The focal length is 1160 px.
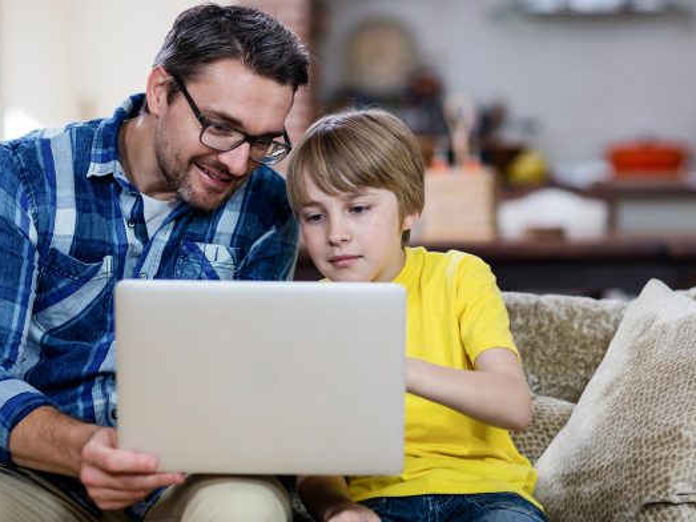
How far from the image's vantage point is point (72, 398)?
5.68 feet

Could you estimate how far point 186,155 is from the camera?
1770 mm

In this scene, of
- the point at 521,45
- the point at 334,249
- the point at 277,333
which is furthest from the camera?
the point at 521,45

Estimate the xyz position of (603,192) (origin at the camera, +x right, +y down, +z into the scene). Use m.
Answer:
(1.11, -0.30, 5.02)

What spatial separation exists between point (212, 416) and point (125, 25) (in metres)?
6.11

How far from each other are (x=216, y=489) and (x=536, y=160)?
18.0 feet

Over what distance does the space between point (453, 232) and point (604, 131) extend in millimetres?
3979

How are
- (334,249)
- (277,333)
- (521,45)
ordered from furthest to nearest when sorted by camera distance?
(521,45) > (334,249) > (277,333)

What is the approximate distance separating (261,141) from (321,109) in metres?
5.23

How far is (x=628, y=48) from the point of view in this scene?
6.99 m

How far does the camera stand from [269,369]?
4.05ft

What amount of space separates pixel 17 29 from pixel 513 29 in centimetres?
296

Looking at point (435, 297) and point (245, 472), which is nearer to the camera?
point (245, 472)

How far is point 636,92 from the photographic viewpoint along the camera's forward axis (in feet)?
22.9

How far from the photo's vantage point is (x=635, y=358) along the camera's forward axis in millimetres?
1778

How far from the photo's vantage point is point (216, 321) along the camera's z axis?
1.23 meters

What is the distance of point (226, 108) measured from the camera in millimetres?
1763

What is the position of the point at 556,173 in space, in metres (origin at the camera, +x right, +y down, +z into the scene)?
(1.24, -0.52, 6.85)

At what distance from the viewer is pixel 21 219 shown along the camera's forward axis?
1726 mm

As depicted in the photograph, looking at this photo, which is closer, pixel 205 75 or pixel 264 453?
pixel 264 453

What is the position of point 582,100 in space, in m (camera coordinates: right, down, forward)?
(1.42, -0.97, 7.01)

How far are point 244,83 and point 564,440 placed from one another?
0.74 meters

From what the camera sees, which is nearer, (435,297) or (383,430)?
(383,430)
